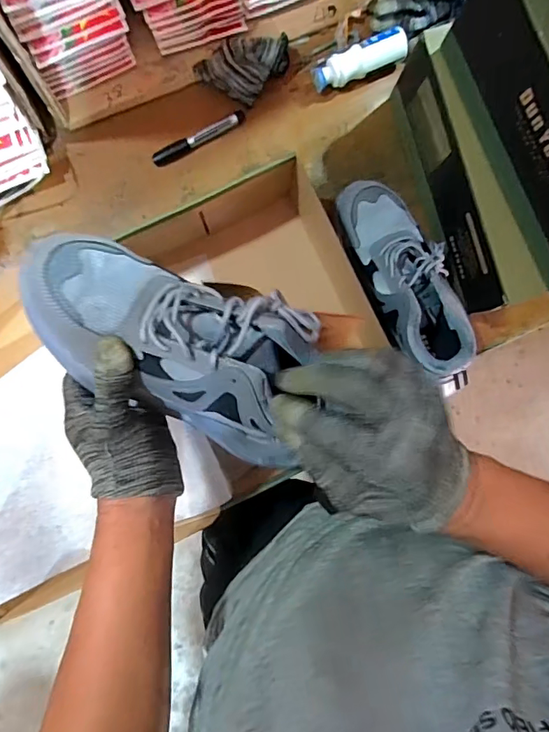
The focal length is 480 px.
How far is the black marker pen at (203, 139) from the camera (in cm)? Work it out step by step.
Opposite edges: (153, 162), (245, 116)
Actual size parallel to the image plane ≈ 13.8 cm
Apparent size = √((245 − 153)² + (162 − 116)²) = 103 px
Depth = focal length × actual size ÷ apparent size = 480 × 13.8 ÷ 103 = 64.3 cm
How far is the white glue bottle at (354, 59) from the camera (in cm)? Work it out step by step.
Opposite edges: (313, 83), (407, 40)
Actual size parallel to the image plane ≈ 14.0 cm
Apparent size = √((407 − 313)² + (83 − 40)²) = 103 px
Depth = focal length × actual size ÷ apparent size = 480 × 14.0 ÷ 103 = 65.2 cm
